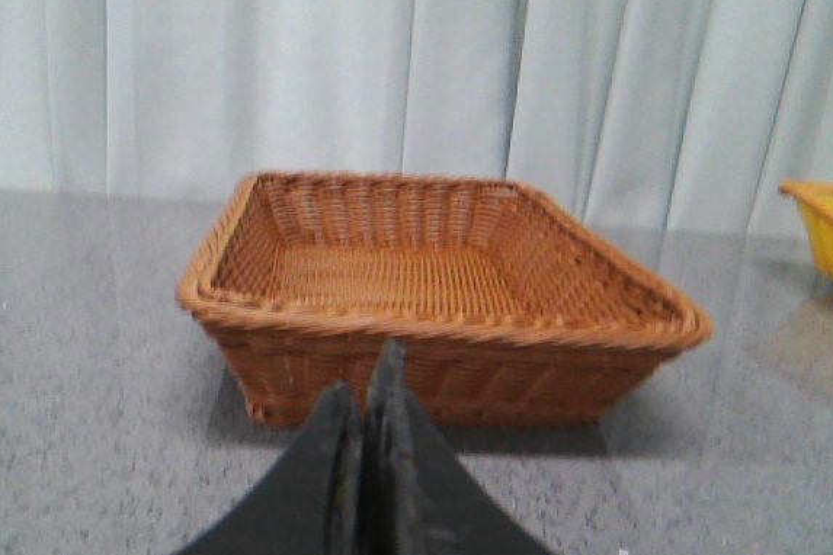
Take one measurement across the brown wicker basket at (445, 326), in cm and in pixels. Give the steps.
Real size ≈ 24.0 cm
Edges: (176, 299), (689, 299)
Size in pixels = 689 - 176 = 513 px
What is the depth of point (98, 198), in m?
0.77
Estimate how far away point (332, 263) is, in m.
0.56
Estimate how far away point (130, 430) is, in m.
0.33
